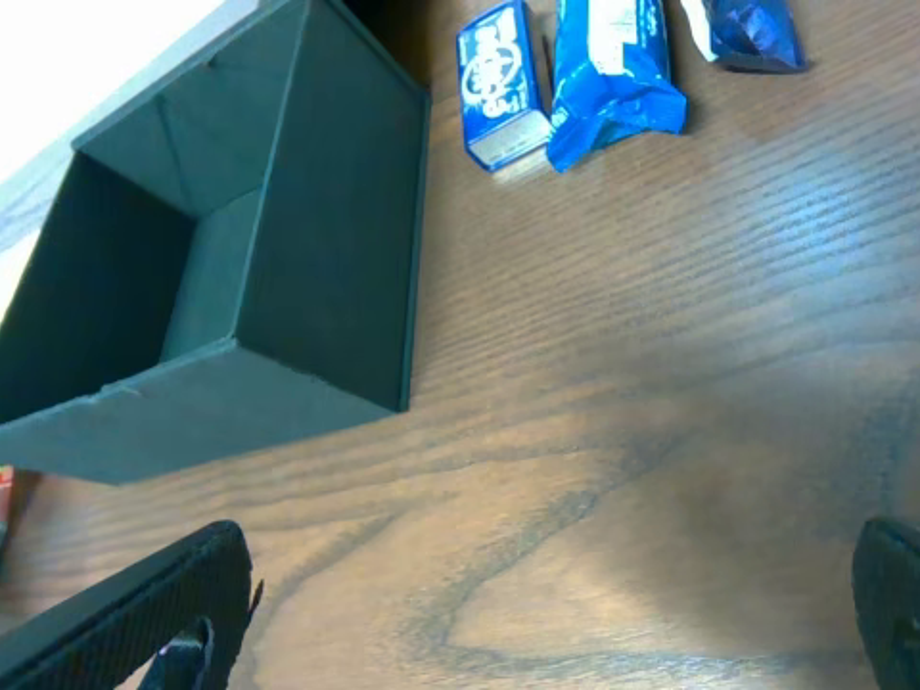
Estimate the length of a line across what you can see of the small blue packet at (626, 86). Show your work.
True size: about 4.2 cm
Edges: (556, 86), (671, 86)
Size in the image = 671 - 556 = 115 px
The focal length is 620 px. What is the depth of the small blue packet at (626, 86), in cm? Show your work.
Distance = focal length * true size / size in the image = 620 * 4.2 / 115 = 22.6 cm
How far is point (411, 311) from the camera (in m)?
0.27
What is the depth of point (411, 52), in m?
0.36
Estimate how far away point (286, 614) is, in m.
0.24
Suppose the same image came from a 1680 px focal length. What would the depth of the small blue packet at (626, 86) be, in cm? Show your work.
Distance = focal length * true size / size in the image = 1680 * 4.2 / 115 = 61.4 cm
